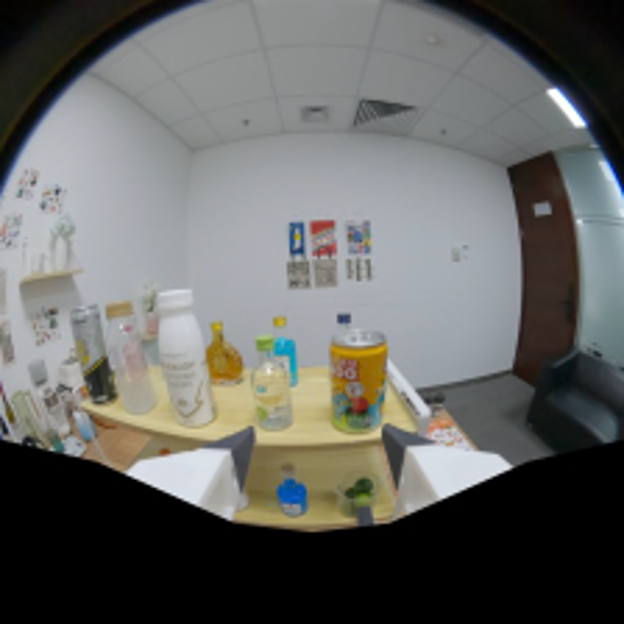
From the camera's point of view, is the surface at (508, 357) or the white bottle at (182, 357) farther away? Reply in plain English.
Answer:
As for the white bottle at (182, 357) and the surface at (508, 357), the farther away is the surface at (508, 357).
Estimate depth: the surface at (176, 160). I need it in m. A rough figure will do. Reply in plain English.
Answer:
The distance from the camera to the surface at (176, 160) is 1.56 m.
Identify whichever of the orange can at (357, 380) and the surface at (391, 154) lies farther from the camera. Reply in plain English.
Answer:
Of the orange can at (357, 380) and the surface at (391, 154), the camera is farther from the surface at (391, 154).
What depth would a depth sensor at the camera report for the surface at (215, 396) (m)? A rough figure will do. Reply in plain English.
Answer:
In camera coordinates, the surface at (215, 396) has a depth of 0.30 m.
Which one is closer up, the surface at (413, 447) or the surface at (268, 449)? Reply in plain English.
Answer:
From the camera's viewpoint, the closer of the surface at (413, 447) and the surface at (268, 449) is the surface at (413, 447).
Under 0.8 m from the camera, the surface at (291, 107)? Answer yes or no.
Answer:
No.
